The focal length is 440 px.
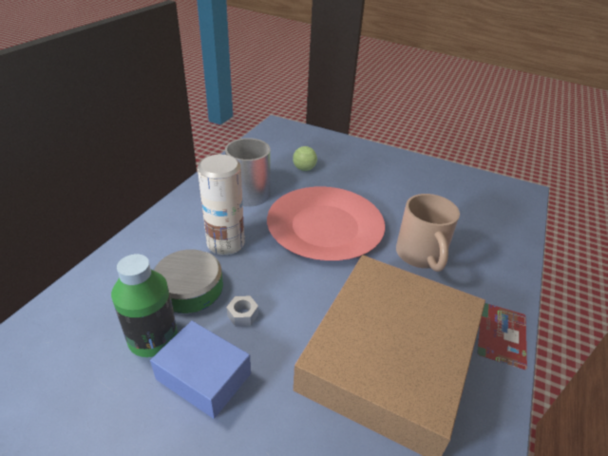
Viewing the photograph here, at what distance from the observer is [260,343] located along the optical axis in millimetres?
508

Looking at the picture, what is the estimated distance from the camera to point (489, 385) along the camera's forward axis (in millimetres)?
480

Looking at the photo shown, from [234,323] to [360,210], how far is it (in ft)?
0.92

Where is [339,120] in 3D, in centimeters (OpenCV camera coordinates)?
(17.7, -53.7, 221.0)

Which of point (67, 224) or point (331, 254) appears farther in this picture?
point (67, 224)

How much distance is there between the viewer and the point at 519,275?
2.013 ft

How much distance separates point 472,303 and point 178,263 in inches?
13.95

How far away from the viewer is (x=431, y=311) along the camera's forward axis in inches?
19.49

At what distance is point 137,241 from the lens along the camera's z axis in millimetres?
631

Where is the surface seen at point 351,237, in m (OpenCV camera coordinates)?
(0.071, 0.015, 0.653)

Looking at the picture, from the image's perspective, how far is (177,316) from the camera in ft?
1.74

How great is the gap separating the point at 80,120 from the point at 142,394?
55.8 cm

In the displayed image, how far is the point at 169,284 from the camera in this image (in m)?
0.52

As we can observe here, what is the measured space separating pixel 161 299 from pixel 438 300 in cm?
30.4

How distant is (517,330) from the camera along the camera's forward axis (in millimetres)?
539

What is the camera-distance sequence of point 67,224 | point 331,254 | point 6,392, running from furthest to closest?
point 67,224 → point 331,254 → point 6,392

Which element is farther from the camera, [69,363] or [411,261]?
[411,261]

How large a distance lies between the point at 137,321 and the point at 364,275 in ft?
0.85

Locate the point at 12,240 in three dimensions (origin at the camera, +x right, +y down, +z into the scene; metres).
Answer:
(-0.494, 0.022, 0.753)

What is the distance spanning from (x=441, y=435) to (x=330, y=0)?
190.9 centimetres

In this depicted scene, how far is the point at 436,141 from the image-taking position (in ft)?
7.78

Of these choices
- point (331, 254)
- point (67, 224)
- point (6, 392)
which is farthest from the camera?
point (67, 224)
